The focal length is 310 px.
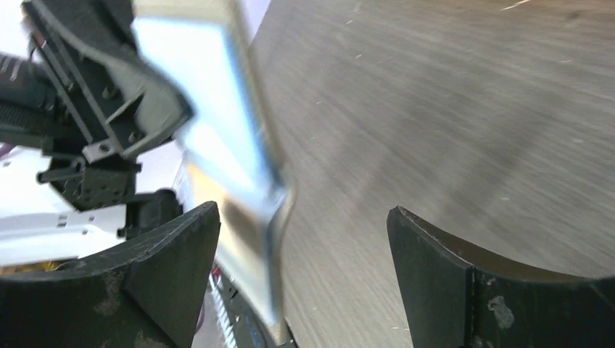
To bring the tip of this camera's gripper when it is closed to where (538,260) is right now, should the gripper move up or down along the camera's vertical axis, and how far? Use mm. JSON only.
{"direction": "down", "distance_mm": 36}

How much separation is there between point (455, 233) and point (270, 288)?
156 millimetres

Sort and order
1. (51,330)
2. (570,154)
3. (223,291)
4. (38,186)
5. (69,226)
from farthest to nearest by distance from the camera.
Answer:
(223,291) > (69,226) > (38,186) > (570,154) > (51,330)

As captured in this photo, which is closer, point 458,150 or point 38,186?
point 458,150

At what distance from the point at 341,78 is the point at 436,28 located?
11.7 centimetres

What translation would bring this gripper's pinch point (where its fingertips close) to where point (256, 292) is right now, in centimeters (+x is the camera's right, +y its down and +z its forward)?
(-2.3, 4.2, 0.6)

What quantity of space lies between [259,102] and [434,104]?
20.5cm

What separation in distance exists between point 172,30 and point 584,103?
0.232 m

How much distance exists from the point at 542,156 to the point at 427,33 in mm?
152

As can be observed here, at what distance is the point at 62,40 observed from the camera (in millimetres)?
174

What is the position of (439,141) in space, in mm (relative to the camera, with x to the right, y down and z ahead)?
(107, -28, 258)

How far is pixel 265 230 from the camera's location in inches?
5.05

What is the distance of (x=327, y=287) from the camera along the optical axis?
32.1 cm

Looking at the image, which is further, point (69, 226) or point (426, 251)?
point (69, 226)

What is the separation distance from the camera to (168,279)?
0.312 feet

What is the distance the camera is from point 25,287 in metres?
0.047

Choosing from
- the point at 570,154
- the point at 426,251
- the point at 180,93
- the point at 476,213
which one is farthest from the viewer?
the point at 476,213

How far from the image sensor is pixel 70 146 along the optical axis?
272 mm

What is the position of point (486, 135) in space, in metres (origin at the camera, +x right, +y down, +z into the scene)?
(0.131, -0.029, 0.230)

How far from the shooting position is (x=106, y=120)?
7.18 inches

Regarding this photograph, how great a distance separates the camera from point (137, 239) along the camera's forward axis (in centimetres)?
9.7

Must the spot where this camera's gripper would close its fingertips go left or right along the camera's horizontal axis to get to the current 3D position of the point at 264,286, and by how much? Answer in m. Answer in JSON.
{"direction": "left", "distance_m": 0.018}

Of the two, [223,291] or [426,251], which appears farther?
[223,291]

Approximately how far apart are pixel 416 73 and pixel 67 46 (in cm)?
26.2

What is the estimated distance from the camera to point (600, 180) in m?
0.178

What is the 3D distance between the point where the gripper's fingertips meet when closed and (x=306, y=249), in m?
0.218

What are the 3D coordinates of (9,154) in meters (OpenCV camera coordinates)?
(-0.275, -0.019, 0.286)
